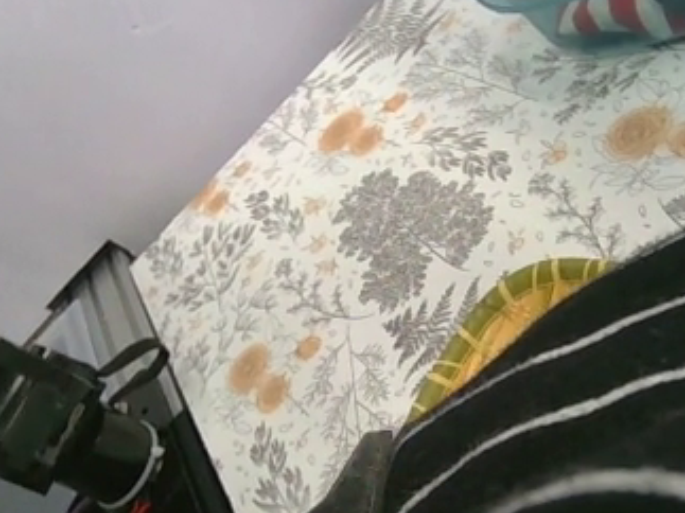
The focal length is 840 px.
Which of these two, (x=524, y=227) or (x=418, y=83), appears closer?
(x=524, y=227)

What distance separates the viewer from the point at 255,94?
82.5 centimetres

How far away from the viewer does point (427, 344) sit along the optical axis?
48.9 centimetres

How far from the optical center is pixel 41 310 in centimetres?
85.7

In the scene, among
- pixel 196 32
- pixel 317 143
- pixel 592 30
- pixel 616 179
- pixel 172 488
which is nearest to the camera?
pixel 616 179

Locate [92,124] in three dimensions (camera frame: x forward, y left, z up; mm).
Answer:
(789, 224, 117)

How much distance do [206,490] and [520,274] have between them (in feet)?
0.867

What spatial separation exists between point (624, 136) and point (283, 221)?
0.287m

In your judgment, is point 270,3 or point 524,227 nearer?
point 524,227

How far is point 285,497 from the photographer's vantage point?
49.3cm

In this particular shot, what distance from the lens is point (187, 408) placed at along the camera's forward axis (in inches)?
24.19

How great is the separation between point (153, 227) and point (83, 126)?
120 millimetres

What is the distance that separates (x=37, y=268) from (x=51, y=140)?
13.0cm

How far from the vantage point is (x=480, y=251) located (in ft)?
1.664

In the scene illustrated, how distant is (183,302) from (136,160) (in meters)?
0.182

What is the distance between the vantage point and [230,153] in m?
0.844

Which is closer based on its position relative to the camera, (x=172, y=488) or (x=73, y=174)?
(x=172, y=488)

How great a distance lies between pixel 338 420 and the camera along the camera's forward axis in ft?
1.646

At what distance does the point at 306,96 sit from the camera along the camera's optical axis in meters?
0.774

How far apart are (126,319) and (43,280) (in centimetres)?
13.8

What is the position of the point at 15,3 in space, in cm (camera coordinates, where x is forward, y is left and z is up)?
(72.6, 26.5, 20.4)

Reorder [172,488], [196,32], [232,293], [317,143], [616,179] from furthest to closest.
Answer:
[196,32], [317,143], [232,293], [172,488], [616,179]

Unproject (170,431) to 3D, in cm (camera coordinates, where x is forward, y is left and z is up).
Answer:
(60.6, 12.4, -12.8)
